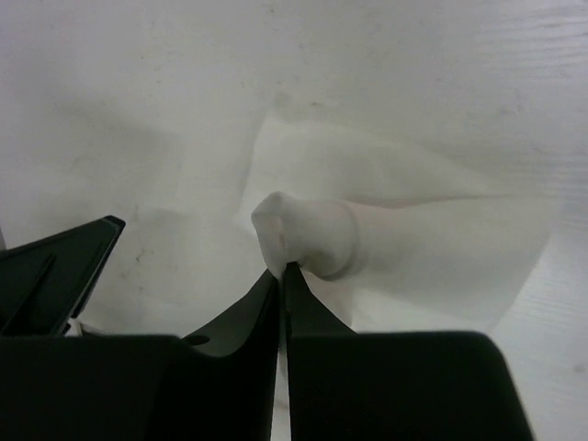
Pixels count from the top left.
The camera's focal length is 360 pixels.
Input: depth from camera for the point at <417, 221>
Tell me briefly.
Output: Roughly 22.3 centimeters from the viewpoint.
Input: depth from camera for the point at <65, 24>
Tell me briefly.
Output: Roughly 31.4 centimeters from the viewpoint.
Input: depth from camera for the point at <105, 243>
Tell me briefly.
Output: Roughly 21.6 centimeters from the viewpoint.
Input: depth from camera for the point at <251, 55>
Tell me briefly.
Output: Roughly 24.2 centimeters from the viewpoint.
